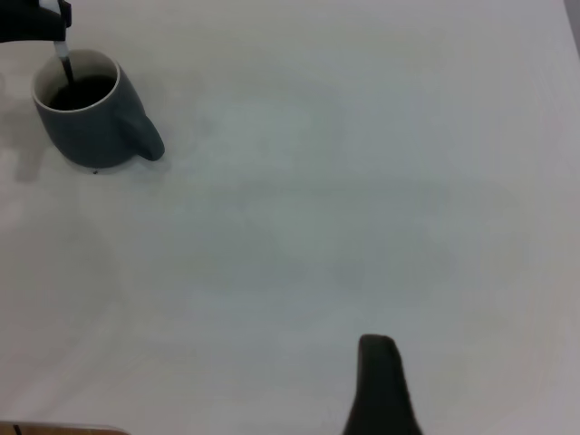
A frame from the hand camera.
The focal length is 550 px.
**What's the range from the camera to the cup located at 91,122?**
~51.2 cm

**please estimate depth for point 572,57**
~64.0 cm

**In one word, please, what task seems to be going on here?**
Stirring

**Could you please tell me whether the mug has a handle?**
Yes, the mug has a handle.

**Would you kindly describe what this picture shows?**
A dark grey mug sits near the top left of a mostly bare, pale surface, with a thin light-coloured object dipping into it and a dark gripper finger at the bottom edge.

